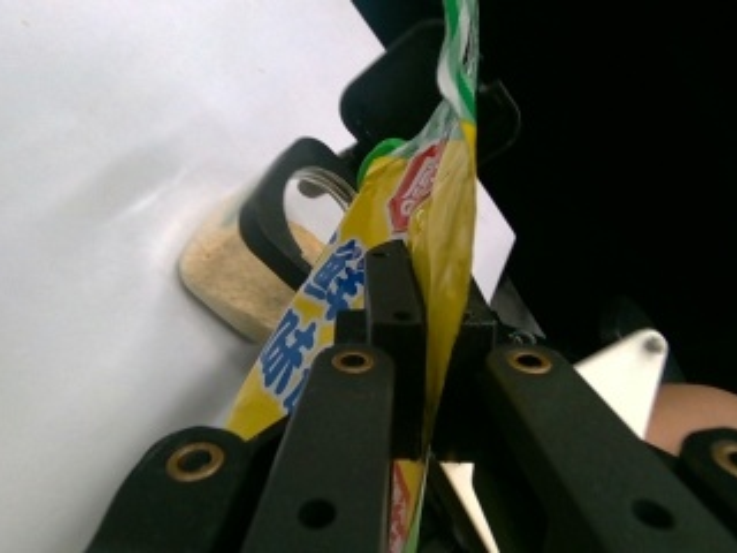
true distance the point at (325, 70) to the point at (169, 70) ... 14 centimetres
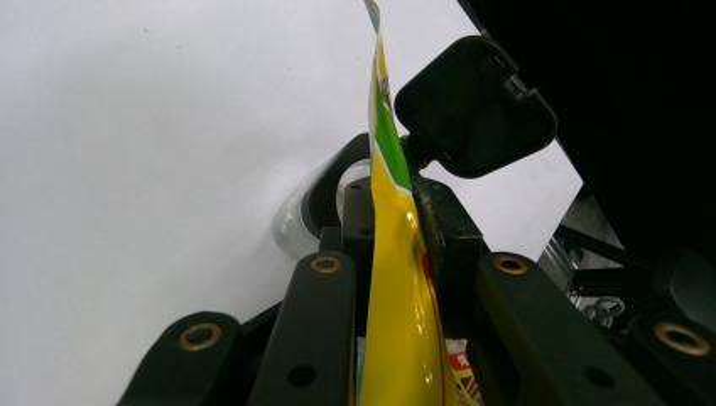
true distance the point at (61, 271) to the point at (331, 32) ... 27 centimetres
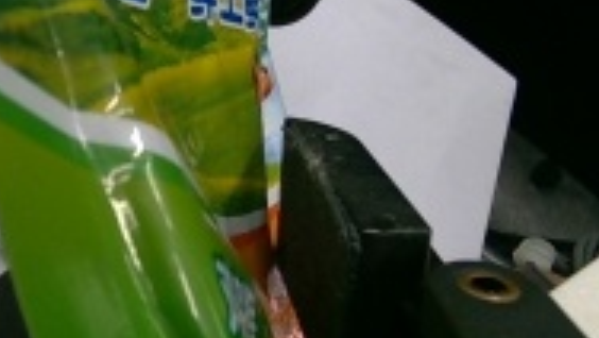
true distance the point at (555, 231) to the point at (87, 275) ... 160 centimetres
